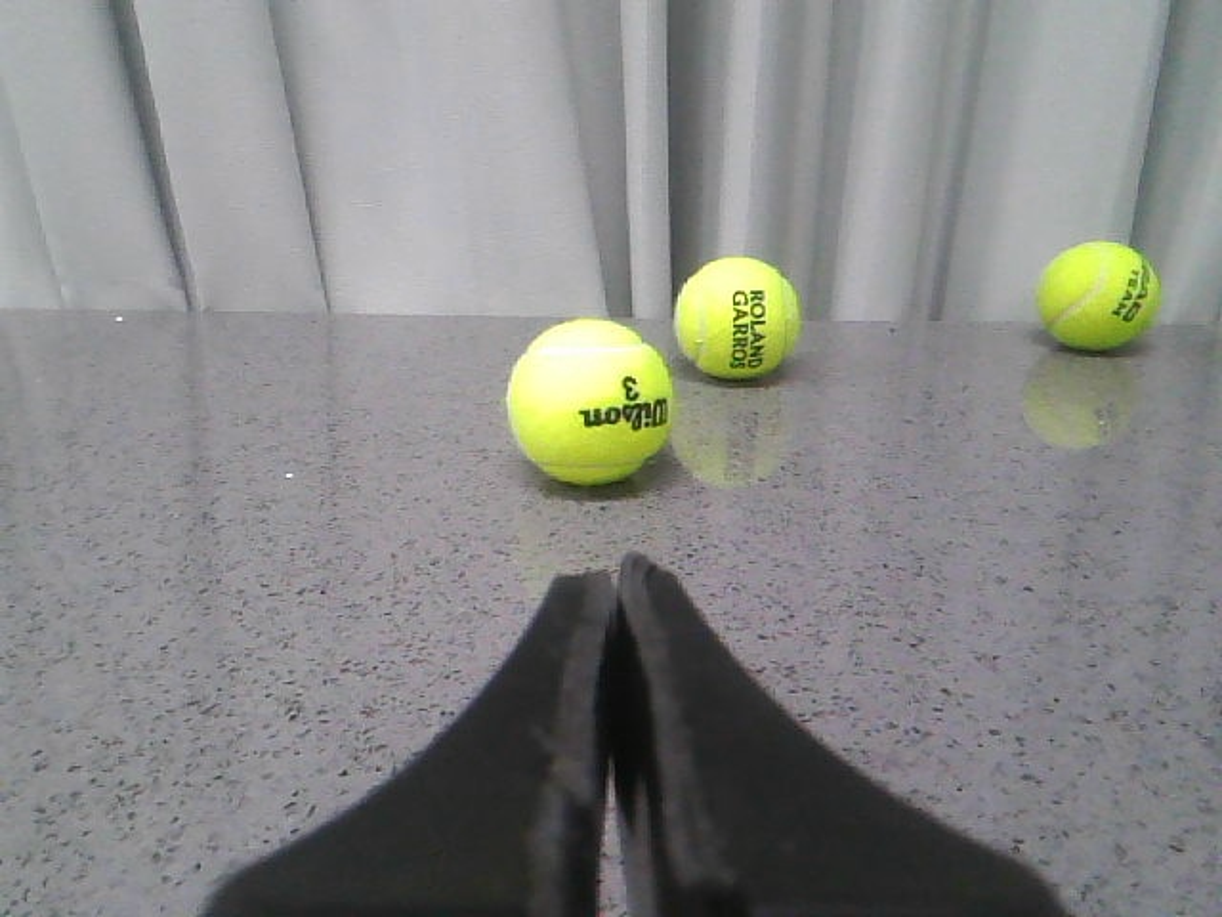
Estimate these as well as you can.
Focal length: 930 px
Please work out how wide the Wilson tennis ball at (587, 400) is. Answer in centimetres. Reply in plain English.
Measured across, the Wilson tennis ball at (587, 400) comes to 6.5 centimeters.
